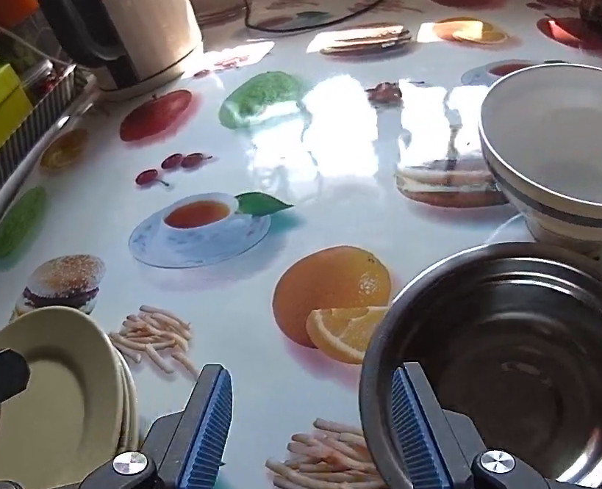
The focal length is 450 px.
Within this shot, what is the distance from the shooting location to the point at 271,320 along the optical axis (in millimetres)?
243

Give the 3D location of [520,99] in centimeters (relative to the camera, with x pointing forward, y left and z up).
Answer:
(21.2, -11.6, 7.8)

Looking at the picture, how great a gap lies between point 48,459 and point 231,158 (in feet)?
0.82

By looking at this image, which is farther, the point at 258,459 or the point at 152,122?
the point at 152,122

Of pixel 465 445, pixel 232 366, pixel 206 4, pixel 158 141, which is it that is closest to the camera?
pixel 465 445

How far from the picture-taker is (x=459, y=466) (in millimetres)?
73

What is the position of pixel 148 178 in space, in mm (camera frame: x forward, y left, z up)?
(363, 128, 56)

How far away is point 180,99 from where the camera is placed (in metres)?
0.44

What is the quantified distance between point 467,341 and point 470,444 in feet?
0.39

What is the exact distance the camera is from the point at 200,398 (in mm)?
99

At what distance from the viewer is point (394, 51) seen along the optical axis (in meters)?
0.40

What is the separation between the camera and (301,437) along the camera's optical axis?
0.647ft

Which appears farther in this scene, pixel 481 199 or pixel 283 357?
pixel 481 199

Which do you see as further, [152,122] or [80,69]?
[80,69]

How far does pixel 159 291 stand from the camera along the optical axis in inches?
10.94

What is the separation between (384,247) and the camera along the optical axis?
25.3 centimetres

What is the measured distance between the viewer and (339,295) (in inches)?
9.49

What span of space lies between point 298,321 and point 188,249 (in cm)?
10.1

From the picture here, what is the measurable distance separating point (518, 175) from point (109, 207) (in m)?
0.31

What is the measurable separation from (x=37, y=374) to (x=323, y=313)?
175 mm

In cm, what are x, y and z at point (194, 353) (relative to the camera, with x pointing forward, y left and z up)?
(24.2, 5.9, -6.0)

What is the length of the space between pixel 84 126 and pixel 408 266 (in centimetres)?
41.4

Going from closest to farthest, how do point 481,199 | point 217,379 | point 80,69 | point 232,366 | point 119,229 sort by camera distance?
point 217,379 < point 232,366 < point 481,199 < point 119,229 < point 80,69
